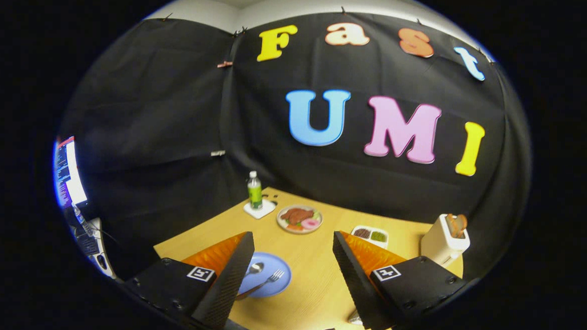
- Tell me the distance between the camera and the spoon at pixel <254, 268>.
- About 39.8 cm
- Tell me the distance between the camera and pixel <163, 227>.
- About 72.5 cm
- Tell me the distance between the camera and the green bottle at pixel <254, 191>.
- About 73.2 cm
